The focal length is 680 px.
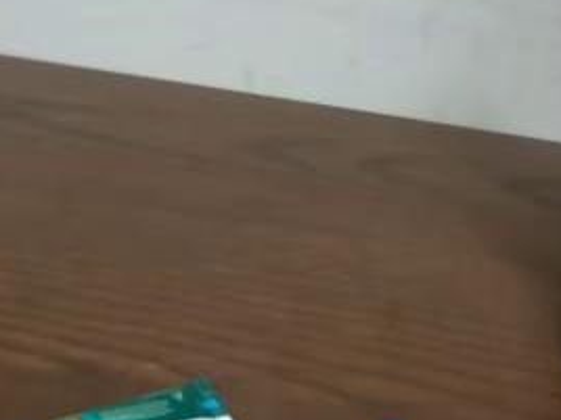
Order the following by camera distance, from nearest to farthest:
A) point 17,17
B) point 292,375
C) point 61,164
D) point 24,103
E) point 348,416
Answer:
point 348,416 → point 292,375 → point 61,164 → point 24,103 → point 17,17

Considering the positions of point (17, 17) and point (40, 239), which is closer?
point (40, 239)

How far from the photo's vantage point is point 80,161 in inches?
18.90

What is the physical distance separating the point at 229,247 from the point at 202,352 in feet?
0.29

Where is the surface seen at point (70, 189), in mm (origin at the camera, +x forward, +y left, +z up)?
(448, 131, 13)

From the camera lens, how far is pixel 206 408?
0.30 metres

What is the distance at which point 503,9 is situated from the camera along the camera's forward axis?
0.55m

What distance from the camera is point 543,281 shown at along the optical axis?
0.42 meters

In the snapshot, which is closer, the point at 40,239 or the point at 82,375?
the point at 82,375

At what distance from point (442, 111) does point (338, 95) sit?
0.314 ft

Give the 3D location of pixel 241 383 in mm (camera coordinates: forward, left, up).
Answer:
(323, 17, -82)

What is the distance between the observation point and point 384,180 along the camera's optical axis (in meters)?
0.51

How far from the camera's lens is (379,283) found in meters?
0.40

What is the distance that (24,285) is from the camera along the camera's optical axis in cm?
36.8

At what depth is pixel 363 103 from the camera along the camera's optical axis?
0.61 m

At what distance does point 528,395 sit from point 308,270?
142mm

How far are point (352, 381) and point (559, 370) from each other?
116 mm

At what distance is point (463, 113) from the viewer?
60.4cm

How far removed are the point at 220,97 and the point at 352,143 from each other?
0.410ft

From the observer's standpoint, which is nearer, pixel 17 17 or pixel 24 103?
pixel 24 103

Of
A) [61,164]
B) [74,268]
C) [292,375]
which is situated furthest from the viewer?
[61,164]

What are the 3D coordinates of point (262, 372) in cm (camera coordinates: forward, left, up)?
(33.1, 0.8, -7.9)

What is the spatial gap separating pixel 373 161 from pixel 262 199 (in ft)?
0.37
